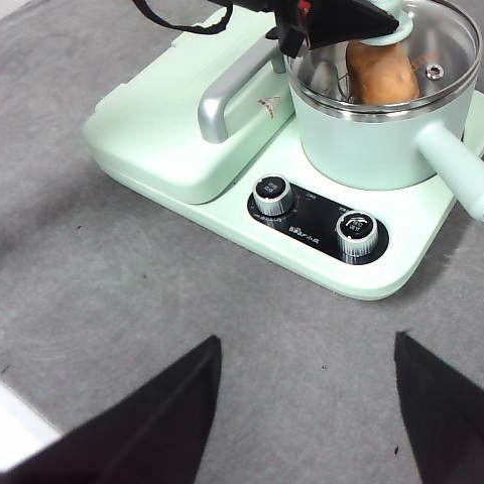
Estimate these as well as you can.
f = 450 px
Q1. How far forward must the end effector still travel before its fingertips draw level with the orange-brown potato near (380, 71), in cm? Just the number.
A1. 28.3

Q2. The orange-brown potato near (380, 71) is the target. How far do I shift sideways and vertically to align, in cm? Just the number. Use signs: + is right and down.
A2. 6.0, -6.7

